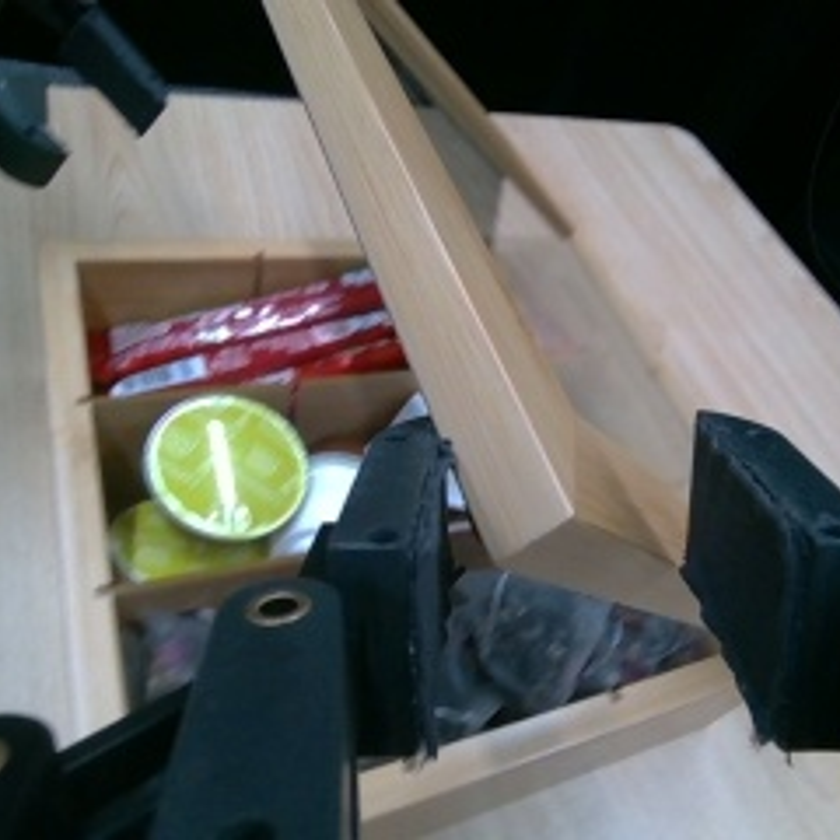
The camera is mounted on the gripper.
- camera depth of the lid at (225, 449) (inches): 10.0
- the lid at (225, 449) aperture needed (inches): 2.0
